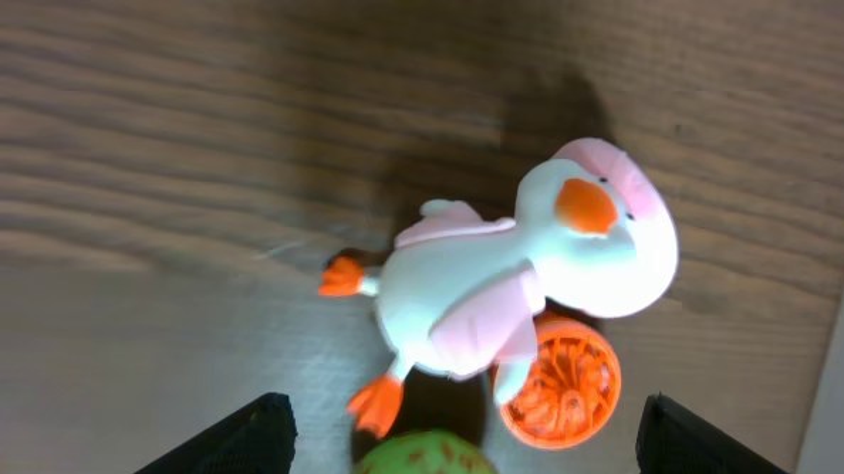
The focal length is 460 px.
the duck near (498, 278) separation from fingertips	2 inches
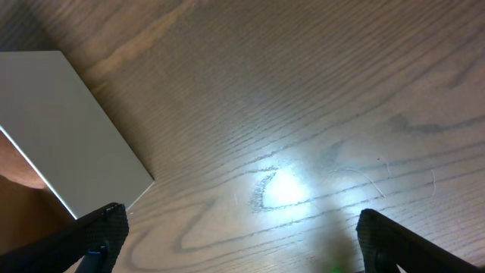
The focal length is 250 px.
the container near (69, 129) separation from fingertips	9 inches
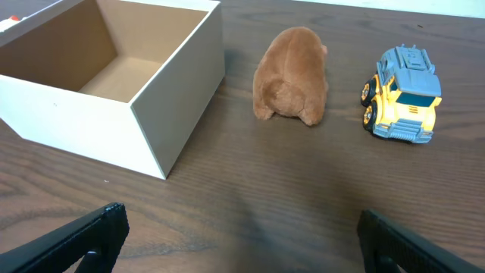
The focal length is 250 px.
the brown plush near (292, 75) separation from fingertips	7 inches
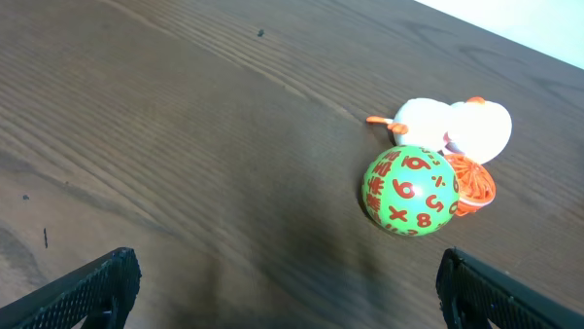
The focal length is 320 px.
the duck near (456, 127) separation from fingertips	9 inches
